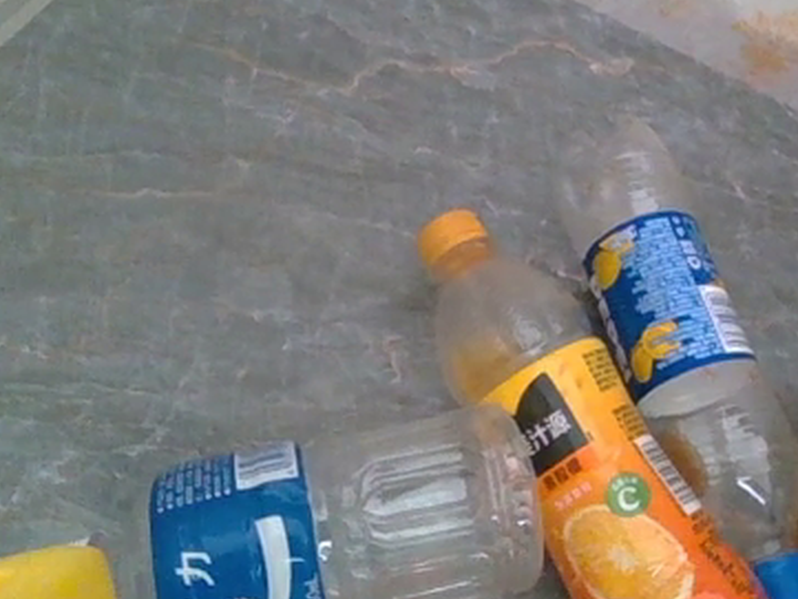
### Suppose a haze effect is added that grows stronger toward the bottom of the picture; which of the orange-juice bottle seen at (593, 509) or the blue-capped bottle seen at (679, 332) looks hazier?
the orange-juice bottle

### If the right half of the photo were blacked out, could you still see the orange-juice bottle seen at (593, 509)?
no

### A gripper sweeps horizontally across the image from the right edge to the left edge. Which does it pass first, the blue-labelled bottle seen at (339, 542) or the blue-capped bottle seen at (679, 332)?
the blue-capped bottle

### From the camera's view, if the gripper moved a little leftward, would the space between it and the blue-labelled bottle seen at (339, 542) get larger or smaller?
smaller

### Suppose a haze effect is added that grows stronger toward the top of the picture; which of the blue-capped bottle seen at (679, 332) or the blue-labelled bottle seen at (339, 542) looks hazier?
the blue-capped bottle

